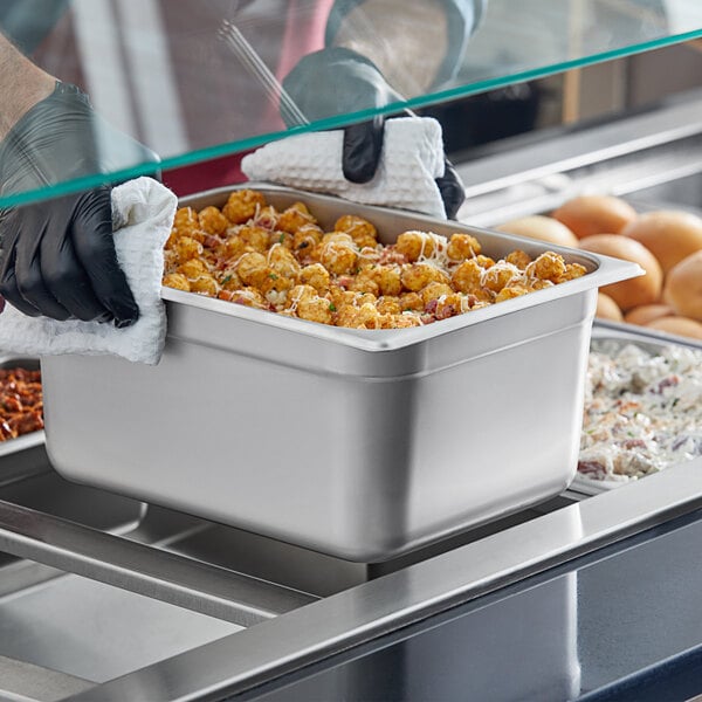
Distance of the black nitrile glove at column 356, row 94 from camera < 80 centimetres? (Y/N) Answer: N.
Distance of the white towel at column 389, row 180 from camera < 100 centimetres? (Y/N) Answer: N.
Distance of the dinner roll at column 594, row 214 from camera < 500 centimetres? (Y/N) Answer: Y.
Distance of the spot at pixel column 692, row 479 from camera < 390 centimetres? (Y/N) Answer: Y.
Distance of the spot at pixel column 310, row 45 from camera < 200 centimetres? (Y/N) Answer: Y.
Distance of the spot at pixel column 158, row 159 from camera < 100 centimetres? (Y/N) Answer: N.
